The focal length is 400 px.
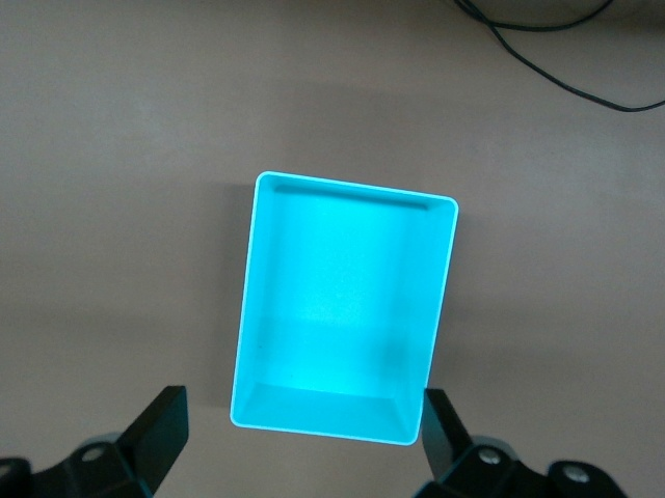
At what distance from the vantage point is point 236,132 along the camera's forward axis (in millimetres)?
553

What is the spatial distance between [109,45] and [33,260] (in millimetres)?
319

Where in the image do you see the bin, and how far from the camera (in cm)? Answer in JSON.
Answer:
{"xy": [443, 268], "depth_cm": 49.2}

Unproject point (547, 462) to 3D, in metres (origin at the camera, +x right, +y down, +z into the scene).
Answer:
(0.328, 0.328, 0.617)

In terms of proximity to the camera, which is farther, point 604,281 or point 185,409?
point 604,281

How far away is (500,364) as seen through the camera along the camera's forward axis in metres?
0.599

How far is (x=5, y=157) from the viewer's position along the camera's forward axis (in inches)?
21.65

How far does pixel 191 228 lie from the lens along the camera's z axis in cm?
56.7

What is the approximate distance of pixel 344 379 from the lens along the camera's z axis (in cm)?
59.6

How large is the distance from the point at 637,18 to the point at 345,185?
0.476 m

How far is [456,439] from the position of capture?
0.114 meters

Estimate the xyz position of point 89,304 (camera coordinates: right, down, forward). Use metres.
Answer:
(-0.354, 0.078, 0.576)

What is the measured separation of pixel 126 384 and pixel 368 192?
45.1cm

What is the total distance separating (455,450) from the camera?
0.113 meters

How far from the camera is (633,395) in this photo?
609 millimetres

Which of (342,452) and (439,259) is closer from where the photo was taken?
(439,259)

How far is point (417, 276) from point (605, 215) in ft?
0.948

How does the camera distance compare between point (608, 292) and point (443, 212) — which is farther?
point (608, 292)
